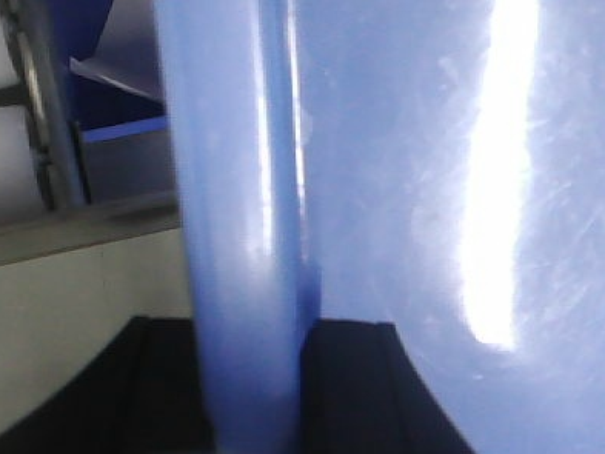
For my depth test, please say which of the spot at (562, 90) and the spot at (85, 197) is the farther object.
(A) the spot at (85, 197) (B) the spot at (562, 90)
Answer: A
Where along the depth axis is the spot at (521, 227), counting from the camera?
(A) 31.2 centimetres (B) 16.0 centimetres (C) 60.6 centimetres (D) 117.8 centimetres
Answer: B
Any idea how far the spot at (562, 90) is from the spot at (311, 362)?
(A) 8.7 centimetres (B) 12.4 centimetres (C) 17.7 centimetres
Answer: A
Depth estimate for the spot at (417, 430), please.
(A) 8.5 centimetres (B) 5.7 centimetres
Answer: A
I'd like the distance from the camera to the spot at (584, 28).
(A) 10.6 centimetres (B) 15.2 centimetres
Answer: B
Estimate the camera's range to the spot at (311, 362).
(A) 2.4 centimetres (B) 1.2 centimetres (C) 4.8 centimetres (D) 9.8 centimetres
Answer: D
